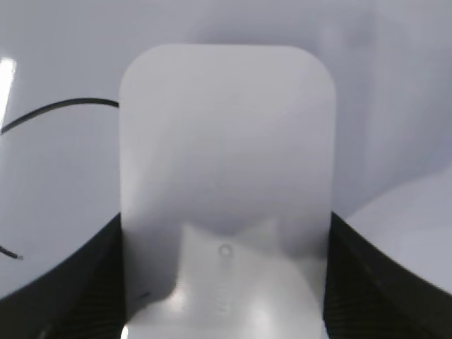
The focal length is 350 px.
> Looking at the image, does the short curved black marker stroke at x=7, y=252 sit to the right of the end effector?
Nope
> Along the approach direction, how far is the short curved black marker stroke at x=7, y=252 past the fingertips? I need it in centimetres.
Roughly 2.3 cm.
